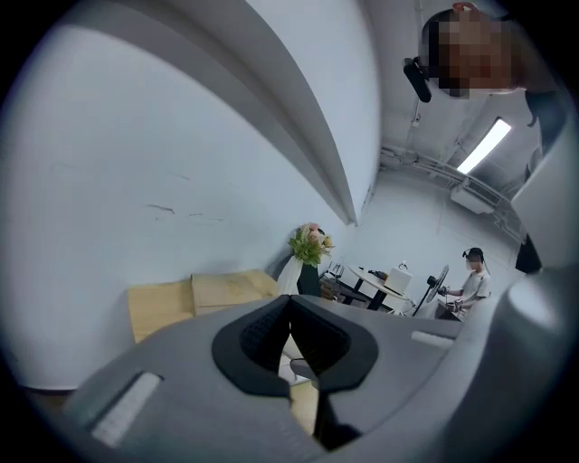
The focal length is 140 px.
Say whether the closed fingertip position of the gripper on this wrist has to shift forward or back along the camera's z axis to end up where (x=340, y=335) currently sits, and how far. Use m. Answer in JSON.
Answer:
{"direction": "back", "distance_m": 0.051}

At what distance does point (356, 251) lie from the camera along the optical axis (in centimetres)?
319.4

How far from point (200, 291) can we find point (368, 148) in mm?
1807

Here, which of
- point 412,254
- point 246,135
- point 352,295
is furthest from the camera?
point 412,254

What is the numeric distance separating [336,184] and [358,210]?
1.23m

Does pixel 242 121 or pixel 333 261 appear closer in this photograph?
pixel 242 121

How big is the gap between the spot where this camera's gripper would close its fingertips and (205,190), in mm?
418

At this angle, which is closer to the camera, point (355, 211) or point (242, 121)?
point (242, 121)

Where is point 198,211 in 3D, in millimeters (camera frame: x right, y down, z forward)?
(-289, -61, 382)

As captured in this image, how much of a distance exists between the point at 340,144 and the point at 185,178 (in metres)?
0.69

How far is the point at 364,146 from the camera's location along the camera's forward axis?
3.386 ft

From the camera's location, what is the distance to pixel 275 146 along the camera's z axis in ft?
1.68

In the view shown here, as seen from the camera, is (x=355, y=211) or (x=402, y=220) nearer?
(x=355, y=211)

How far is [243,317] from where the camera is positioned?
2.82 inches

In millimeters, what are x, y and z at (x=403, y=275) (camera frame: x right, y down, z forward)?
(1399, 555, 1343)

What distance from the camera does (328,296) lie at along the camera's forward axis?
2055 mm

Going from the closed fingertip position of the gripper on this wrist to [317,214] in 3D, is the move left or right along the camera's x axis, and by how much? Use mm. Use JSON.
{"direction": "right", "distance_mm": 228}

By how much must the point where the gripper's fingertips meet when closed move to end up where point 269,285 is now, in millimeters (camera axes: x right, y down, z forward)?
(-112, 223, 540)

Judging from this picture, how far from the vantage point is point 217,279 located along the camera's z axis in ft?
1.49

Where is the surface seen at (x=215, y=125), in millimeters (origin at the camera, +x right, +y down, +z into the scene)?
(-214, -303, 306)

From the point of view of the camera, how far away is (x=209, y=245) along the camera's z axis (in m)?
0.46

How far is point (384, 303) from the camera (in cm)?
257.9

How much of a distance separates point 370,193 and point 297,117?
10.712 feet

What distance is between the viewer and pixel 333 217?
163.3 centimetres

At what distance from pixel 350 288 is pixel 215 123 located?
11.533 ft

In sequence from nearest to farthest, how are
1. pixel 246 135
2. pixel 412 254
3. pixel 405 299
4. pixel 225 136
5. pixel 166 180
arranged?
pixel 166 180 < pixel 225 136 < pixel 246 135 < pixel 405 299 < pixel 412 254

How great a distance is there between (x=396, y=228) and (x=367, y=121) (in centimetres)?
285.6
